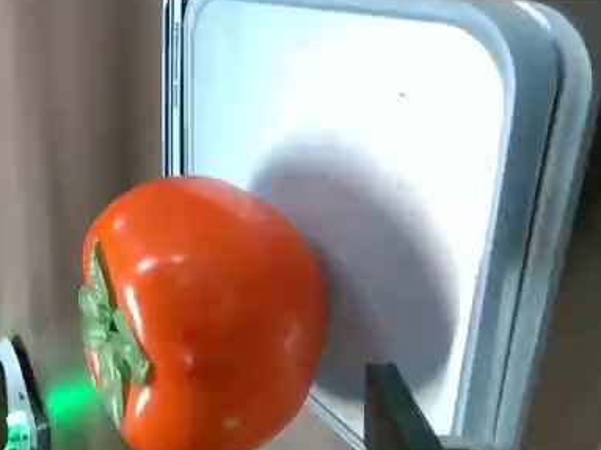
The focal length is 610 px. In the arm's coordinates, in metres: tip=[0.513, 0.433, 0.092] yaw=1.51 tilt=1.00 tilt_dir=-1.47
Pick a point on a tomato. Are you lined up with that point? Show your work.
Tomato: at (204, 317)
Going straight down, the gripper lands at: (238, 350)
Error right in the picture: about -0.007 m
Error up in the picture: about 0.010 m
Picture right, in the arm's axes = (cos(yaw), sin(yaw)) = (cos(1.51), sin(1.51)) = (0.061, 0.998)
Picture up, in the arm's axes = (-sin(yaw), cos(yaw)) = (-0.998, 0.061)
Move = error right * picture right + error up * picture up = -0.007 * (0.061, 0.998) + 0.010 * (-0.998, 0.061) = (-0.010, -0.006) m
New position = tip + move = (0.513, 0.433) + (-0.010, -0.006) = (0.503, 0.427) m
Length of the move = sqrt((-0.010)^2 + (-0.006)^2) = 0.012 m
Lined up (within 0.02 m)? 0.012 < 0.02, so yes
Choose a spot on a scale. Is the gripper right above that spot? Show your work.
Scale: at (377, 138)
Going straight down, the gripper lands at: (238, 350)
Error right in the picture: about 0.002 m
Error up in the picture: about 0.053 m
Picture right, in the arm's axes = (cos(yaw), sin(yaw)) = (cos(1.51), sin(1.51)) = (0.061, 0.998)
Picture up, in the arm's axes = (-sin(yaw), cos(yaw)) = (-0.998, 0.061)
Move = error right * picture right + error up * picture up = 0.002 * (0.061, 0.998) + 0.053 * (-0.998, 0.061) = (-0.053, 0.005) m
New position = tip + move = (0.513, 0.433) + (-0.053, 0.005) = (0.460, 0.438) m
Length of the move = sqrt((-0.053)^2 + 0.005^2) = 0.053 m
Lined up (within 0.02 m)? 0.053 >= 0.02, so no
